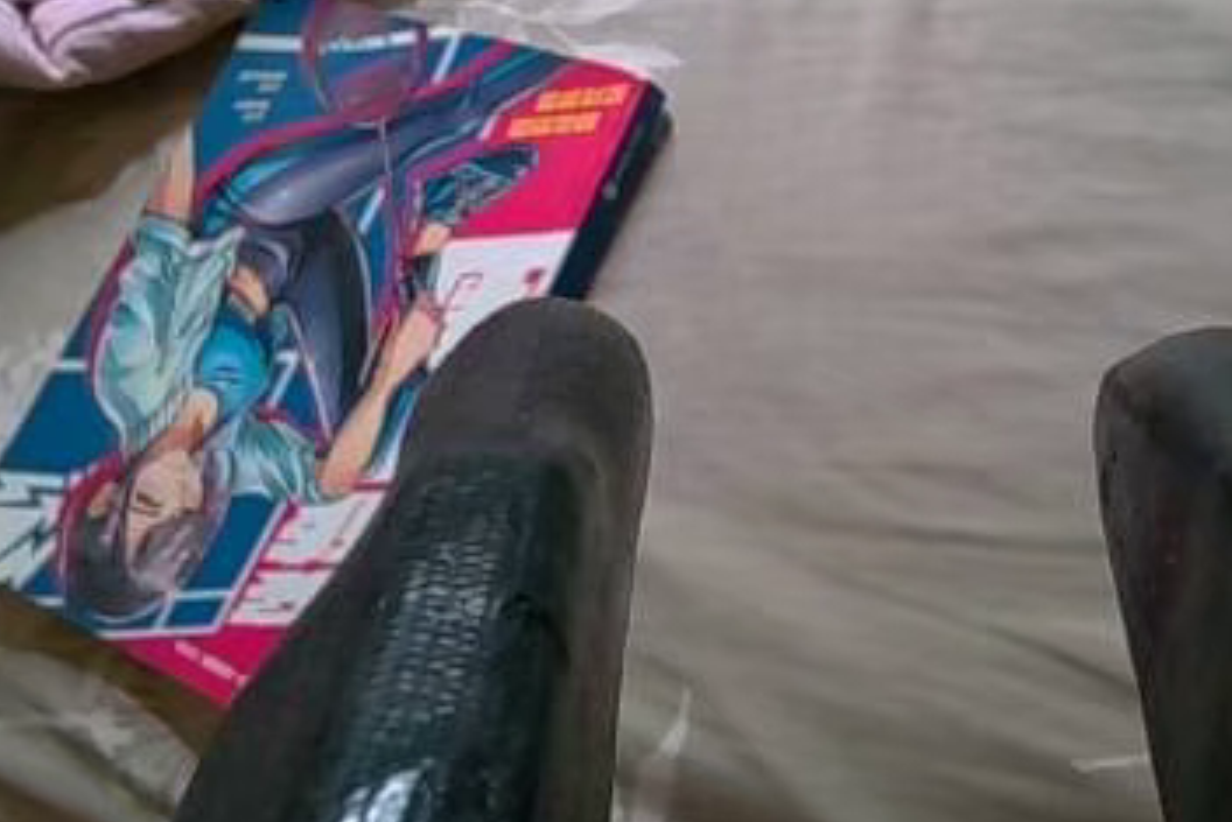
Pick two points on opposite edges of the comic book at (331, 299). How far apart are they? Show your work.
Physical span ≈ 20.3 cm
Endpoints: (127, 651), (484, 36)
Span in the image = √((484 − 127)² + (651 − 36)²) = 711 px
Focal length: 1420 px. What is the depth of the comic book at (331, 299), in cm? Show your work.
Distance from the camera = focal length × physical span ÷ span in the image = 1420 × 20.3 ÷ 711 = 40.5 cm
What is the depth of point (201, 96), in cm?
45.8
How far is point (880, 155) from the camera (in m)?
0.39
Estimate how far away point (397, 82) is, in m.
0.44
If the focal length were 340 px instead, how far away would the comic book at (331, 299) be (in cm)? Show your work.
Distance from the camera = focal length × physical span ÷ span in the image = 340 × 20.3 ÷ 711 = 9.7 cm
